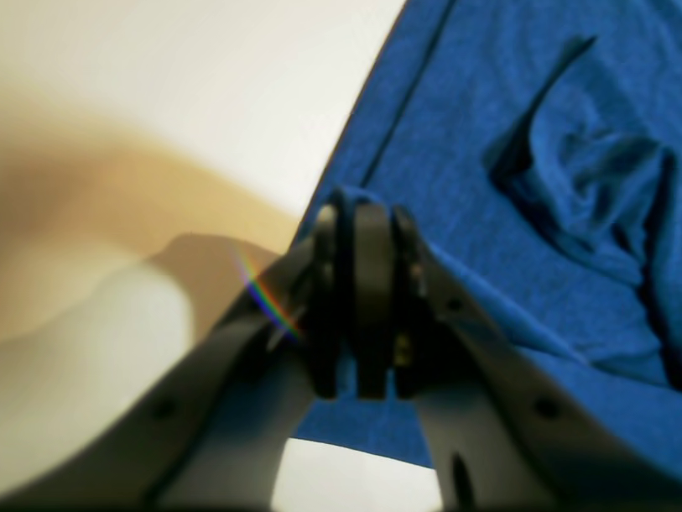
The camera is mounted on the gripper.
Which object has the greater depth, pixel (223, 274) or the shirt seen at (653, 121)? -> the shirt seen at (653, 121)
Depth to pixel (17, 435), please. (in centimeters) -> 14.9 centimeters
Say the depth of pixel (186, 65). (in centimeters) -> 16.4 centimeters
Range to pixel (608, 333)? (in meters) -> 0.240 meters
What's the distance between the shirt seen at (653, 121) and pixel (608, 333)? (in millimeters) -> 117 millimeters
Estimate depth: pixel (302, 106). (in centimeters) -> 17.8 centimeters
